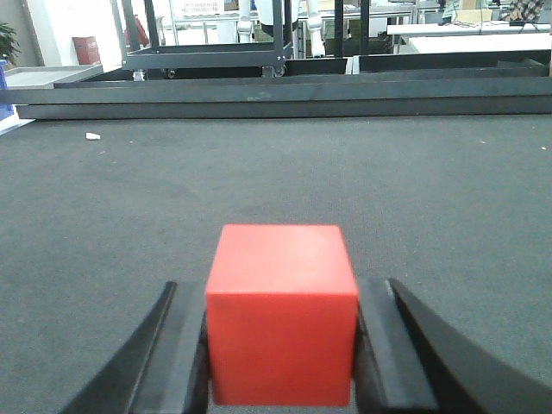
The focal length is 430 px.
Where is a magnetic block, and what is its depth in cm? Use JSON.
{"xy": [283, 321], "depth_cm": 9.3}
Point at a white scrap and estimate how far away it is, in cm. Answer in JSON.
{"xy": [92, 135], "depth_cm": 94.2}
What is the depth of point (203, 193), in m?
0.662
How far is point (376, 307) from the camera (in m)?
0.105
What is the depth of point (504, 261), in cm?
45.8
